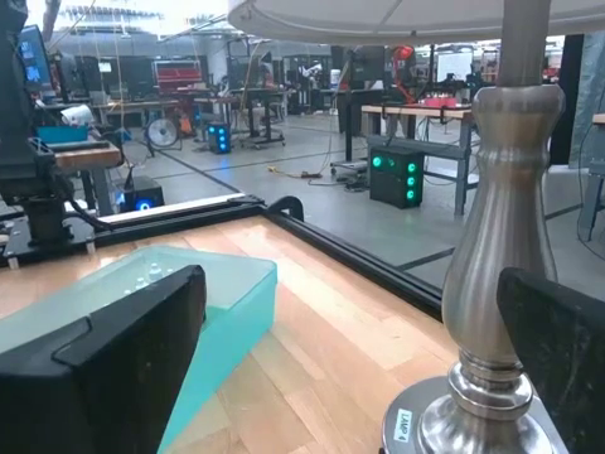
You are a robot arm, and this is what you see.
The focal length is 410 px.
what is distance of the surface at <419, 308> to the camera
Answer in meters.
0.464 m.

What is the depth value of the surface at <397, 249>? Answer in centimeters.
288.1 cm.

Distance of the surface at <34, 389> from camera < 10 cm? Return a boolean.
True

